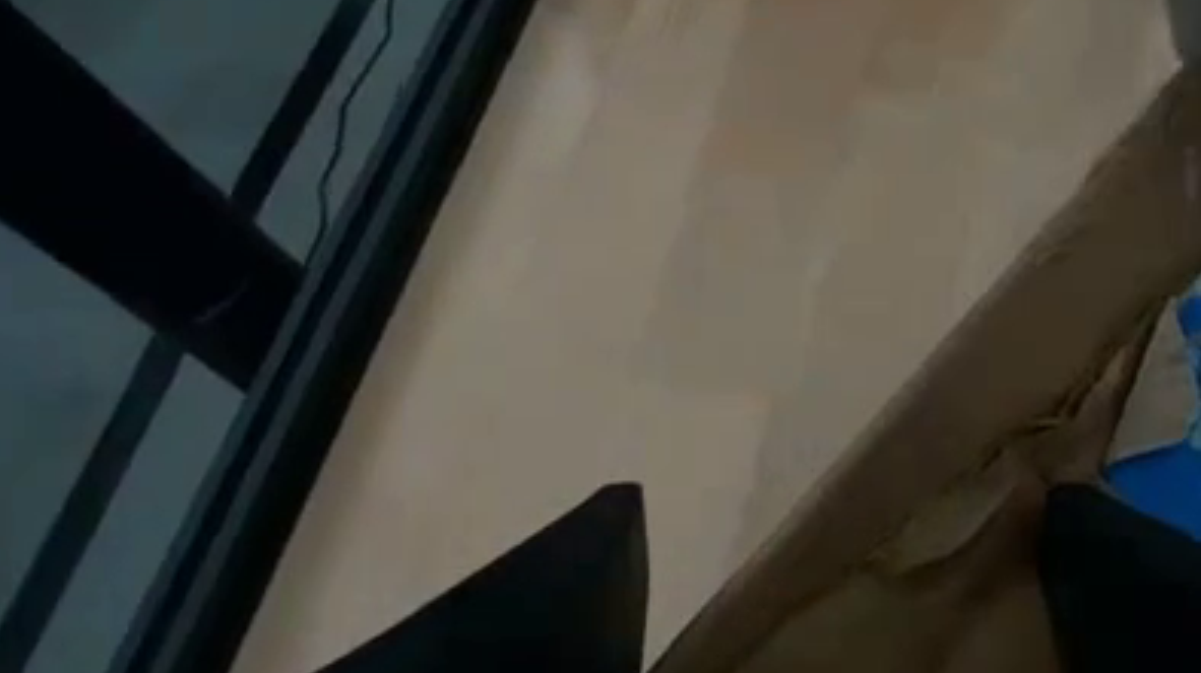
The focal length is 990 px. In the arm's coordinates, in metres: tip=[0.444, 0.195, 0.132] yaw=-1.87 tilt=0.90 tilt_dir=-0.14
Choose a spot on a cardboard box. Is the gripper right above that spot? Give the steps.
Cardboard box: at (992, 564)
Spot straight below the gripper: (843, 535)
Gap right in the picture ≈ 0.016 m
Gap up in the picture ≈ -0.004 m
Picture right, in the arm's axes = (cos(yaw), sin(yaw)) = (cos(-1.87), sin(-1.87)) = (-0.295, -0.956)
Picture up, in the arm's axes = (-sin(yaw), cos(yaw)) = (0.956, -0.295)
Move = gap right × picture right + gap up × picture up = 0.016 × (-0.295, -0.956) + (-0.004) × (0.956, -0.295) = (-0.009, -0.014) m
Goal = tip + move = (0.444, 0.195) + (-0.009, -0.014) = (0.435, 0.181) m
Distance to move = √((-0.009)² + (-0.014)²) = 0.017 m
Lined up (within 0.02 m)? 0.017 < 0.02, so yes
